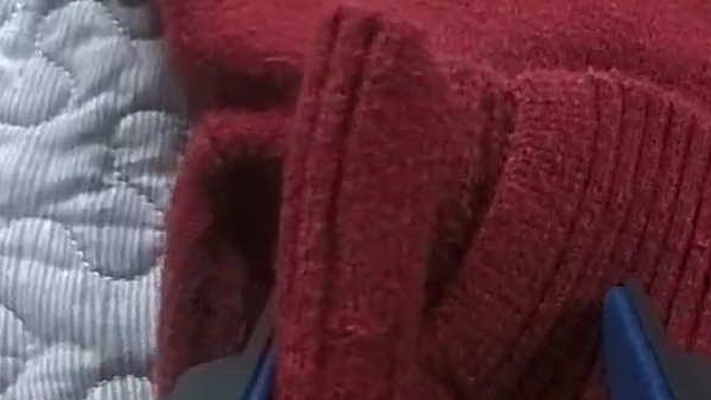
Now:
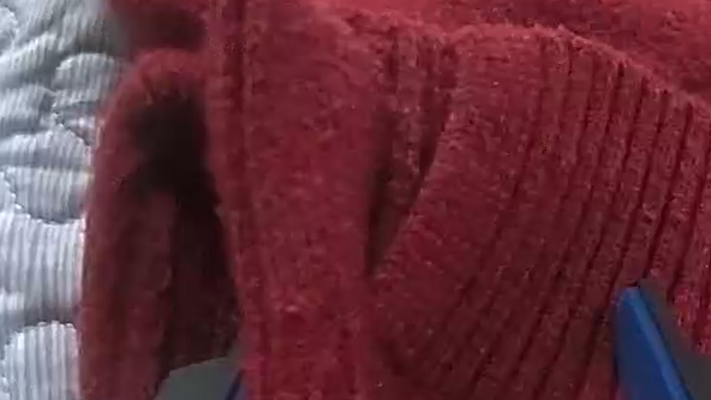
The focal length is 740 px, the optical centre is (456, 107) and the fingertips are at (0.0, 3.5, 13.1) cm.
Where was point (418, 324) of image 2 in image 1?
[479, 352]
